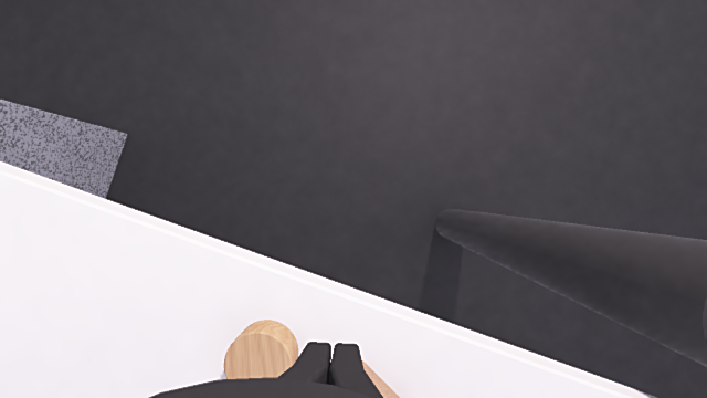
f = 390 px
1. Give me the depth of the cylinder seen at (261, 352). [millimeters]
Around 246mm.
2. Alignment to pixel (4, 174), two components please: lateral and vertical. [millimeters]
Left by 242mm / up by 83mm.
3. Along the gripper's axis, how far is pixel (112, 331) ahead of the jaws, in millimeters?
Around 121mm.
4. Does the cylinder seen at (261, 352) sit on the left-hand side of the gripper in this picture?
Yes.
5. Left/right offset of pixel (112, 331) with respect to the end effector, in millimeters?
Left by 164mm.
